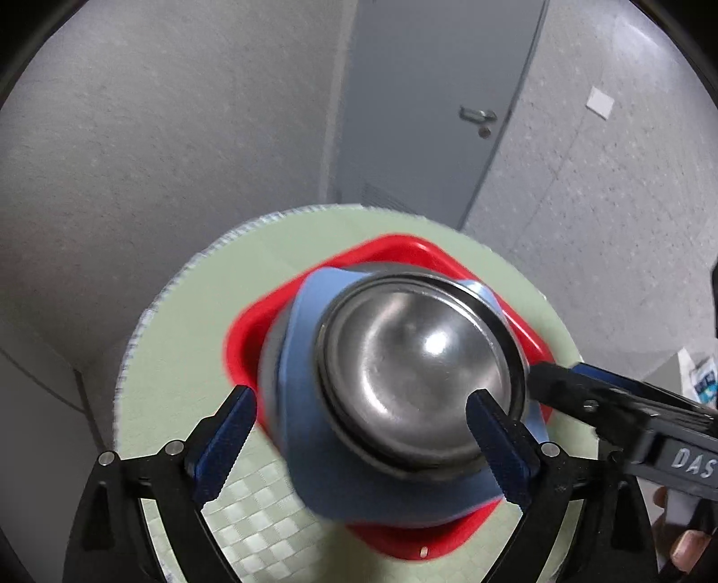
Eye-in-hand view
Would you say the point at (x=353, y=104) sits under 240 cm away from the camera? yes
